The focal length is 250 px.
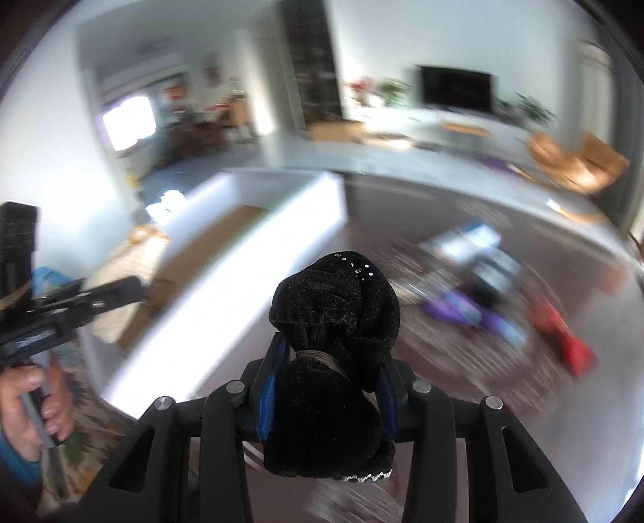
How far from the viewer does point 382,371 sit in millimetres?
93

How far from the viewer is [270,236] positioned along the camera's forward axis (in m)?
0.341

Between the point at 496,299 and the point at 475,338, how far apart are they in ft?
0.193

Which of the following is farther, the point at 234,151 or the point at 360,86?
the point at 234,151

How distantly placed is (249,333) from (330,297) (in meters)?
0.247

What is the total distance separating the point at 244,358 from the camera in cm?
29.1

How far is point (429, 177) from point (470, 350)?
179.7cm

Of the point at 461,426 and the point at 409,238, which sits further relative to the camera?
the point at 409,238

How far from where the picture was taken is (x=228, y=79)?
295.0 centimetres

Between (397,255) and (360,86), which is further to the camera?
(360,86)

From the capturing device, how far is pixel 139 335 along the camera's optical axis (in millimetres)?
336

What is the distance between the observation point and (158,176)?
3.399 metres

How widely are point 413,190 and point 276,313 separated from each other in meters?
0.527

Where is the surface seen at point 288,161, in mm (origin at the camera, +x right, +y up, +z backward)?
(-385, 1196, -2365)

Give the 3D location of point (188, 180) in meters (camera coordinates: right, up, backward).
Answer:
(-1.818, 1.271, -2.756)

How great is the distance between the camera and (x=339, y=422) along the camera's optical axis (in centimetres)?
8.5

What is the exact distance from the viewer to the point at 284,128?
3436 mm

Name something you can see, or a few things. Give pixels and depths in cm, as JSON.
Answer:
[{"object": "black velvet scrunchie", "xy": [334, 322], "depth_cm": 10.1}]
